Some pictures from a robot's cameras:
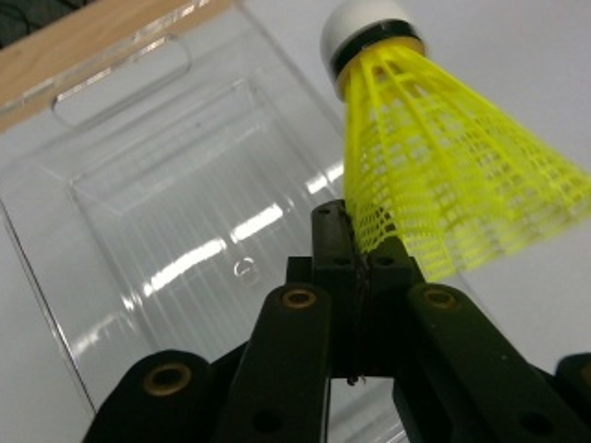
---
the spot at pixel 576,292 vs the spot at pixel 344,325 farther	the spot at pixel 576,292
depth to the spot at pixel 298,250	0.253 m
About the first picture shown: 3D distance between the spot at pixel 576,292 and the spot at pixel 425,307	0.217 m
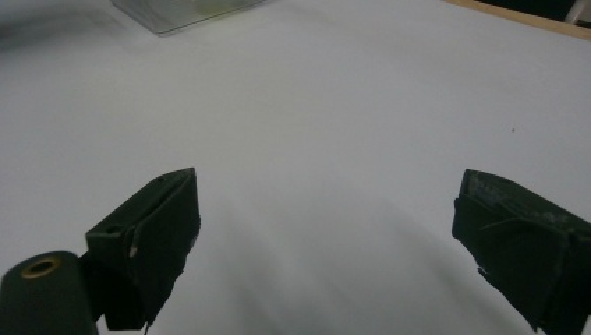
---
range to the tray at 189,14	0.364 m
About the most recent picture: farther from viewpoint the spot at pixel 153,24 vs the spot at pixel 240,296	the spot at pixel 153,24
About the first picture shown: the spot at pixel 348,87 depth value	0.107 m
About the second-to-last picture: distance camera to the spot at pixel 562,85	0.269 m
